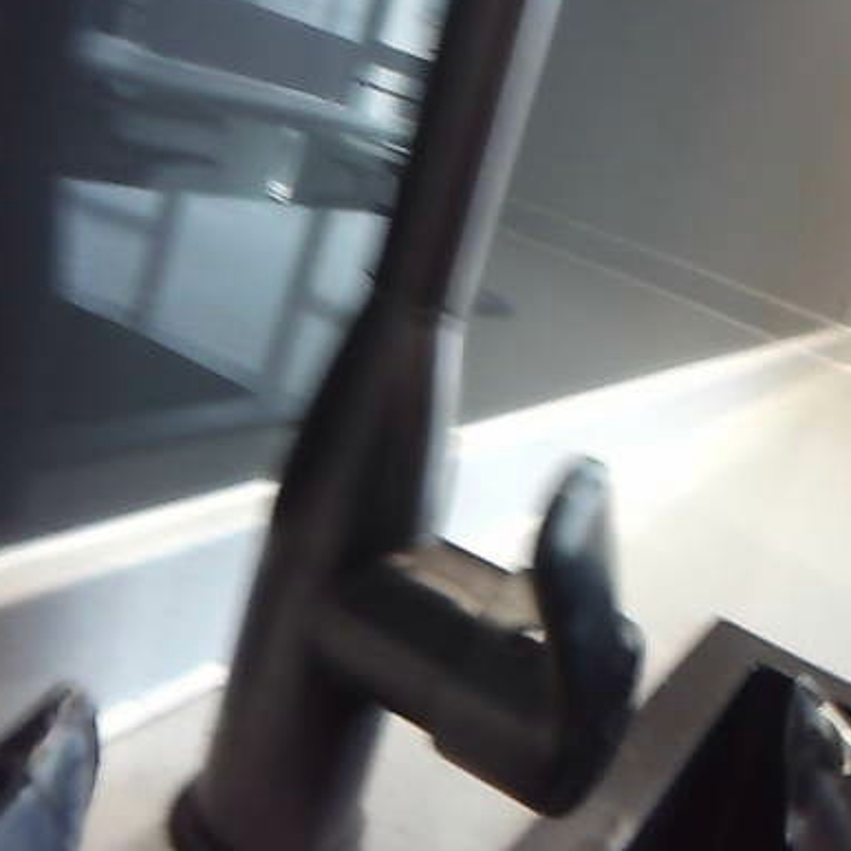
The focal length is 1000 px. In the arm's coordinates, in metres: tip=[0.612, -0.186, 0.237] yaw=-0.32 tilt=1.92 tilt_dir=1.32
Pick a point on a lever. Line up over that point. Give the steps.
Lever: pixel (512, 664)
Spot straight below the gripper: below the picture
Gap right in the picture ≈ 0.014 m
Gap up in the picture ≈ 0.101 m
Picture right, in the arm's axes = (cos(yaw), sin(yaw)) = (cos(-0.32), sin(-0.32)) = (0.949, -0.315)
Picture up, in the arm's axes = (-sin(yaw), cos(yaw)) = (0.315, 0.949)
Move = gap right × picture right + gap up × picture up = 0.014 × (0.949, -0.315) + 0.101 × (0.315, 0.949) = (0.045, 0.091) m
Target = tip + move = (0.612, -0.186) + (0.045, 0.091) = (0.657, -0.095) m
Length of the move = √(0.045² + 0.091²) = 0.102 m
Lined up already (within 0.02 m)? 0.102 ≥ 0.02, so no
